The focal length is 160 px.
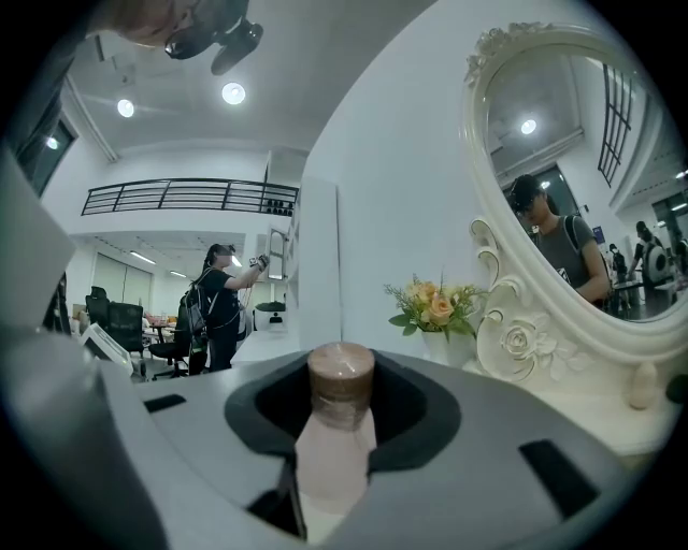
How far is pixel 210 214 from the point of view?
2.467 metres

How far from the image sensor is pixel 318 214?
3.261ft

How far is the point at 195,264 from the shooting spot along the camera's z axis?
3.185m

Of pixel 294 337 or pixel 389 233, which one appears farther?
pixel 294 337

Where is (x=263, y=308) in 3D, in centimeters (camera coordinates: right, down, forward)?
(-104.9, 46.2, 198.0)

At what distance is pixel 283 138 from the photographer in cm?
303.9

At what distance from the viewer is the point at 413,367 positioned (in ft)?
0.252

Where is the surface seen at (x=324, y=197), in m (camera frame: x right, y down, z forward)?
(-0.134, -0.521, 1.036)

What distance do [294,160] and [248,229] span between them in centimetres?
242.5

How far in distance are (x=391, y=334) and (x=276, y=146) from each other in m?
4.666

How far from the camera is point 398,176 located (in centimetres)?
53.3

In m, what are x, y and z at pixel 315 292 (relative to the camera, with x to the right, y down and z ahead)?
(-0.157, 0.105, 0.883)

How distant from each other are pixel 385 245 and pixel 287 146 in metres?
4.309

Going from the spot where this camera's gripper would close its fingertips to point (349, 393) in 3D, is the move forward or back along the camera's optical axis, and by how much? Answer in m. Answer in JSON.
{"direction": "back", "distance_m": 0.025}

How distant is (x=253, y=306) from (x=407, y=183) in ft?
8.699

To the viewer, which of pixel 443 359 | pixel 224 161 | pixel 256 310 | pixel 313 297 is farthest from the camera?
pixel 224 161

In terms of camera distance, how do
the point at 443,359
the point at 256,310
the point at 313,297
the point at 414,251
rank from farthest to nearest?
the point at 256,310, the point at 313,297, the point at 414,251, the point at 443,359

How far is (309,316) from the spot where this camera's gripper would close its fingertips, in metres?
0.778

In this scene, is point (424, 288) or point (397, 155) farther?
point (397, 155)

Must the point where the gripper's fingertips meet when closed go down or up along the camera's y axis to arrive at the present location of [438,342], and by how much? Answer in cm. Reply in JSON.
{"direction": "down", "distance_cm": 9.2}

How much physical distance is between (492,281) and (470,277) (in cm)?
7.3

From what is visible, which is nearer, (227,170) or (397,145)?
(397,145)

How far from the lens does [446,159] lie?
0.346 metres

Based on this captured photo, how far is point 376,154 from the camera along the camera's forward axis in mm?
657

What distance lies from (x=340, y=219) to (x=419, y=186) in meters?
0.620

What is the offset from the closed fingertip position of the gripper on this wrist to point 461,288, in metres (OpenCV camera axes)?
(0.232, -0.025, 0.164)

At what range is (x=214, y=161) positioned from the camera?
2815mm
